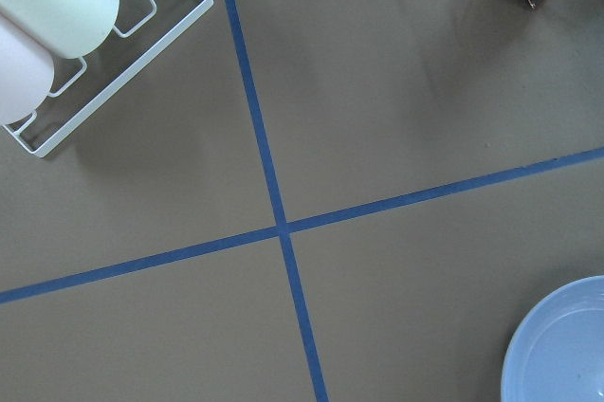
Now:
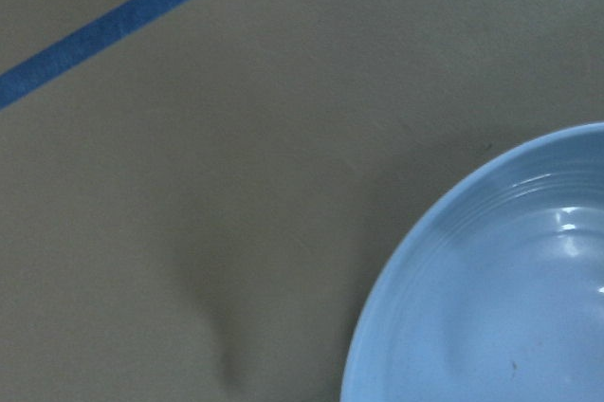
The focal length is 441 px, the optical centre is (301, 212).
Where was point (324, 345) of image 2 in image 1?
[495, 338]
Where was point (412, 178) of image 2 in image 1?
[548, 280]
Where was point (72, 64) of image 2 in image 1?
[429, 198]
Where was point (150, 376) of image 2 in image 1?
[421, 324]
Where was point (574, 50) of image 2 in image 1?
out of view
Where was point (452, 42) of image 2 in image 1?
[576, 231]
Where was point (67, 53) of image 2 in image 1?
[428, 194]
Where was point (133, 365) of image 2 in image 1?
[416, 317]
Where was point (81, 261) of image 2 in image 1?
[410, 269]
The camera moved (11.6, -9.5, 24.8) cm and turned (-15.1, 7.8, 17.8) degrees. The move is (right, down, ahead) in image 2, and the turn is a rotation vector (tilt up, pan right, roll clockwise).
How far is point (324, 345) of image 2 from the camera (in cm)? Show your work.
Same point in image 1: (495, 338)
Lens distortion: small
Without the rotation = (495, 338) rotated by (15.1, -7.8, -17.8) degrees = (434, 166)
Parallax in y = 166 - 345 = -179 px
Pixels from centre = 166 - 212 = -46 px
Depth = (focal length × move down - pixels from centre × move ahead) / parallax = (441 × (-9.5) - (-46) × 24.8) / (-179) = (-4189.5 - (-1140.8)) / (-179) = -3048.7 / (-179) = 17.0 cm
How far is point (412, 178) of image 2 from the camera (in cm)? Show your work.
Same point in image 1: (548, 280)
Lens distortion: small
Without the rotation = (548, 280) rotated by (15.1, -7.8, -17.8) degrees = (469, 98)
Parallax in y = 98 - 178 = -80 px
Pixels from centre = 98 - 212 = -114 px
Depth = (focal length × move down - pixels from centre × move ahead) / parallax = (441 × (-9.5) - (-114) × 24.8) / (-80) = (-4189.5 - (-2827.2)) / (-80) = -1362.3 / (-80) = 17.0 cm
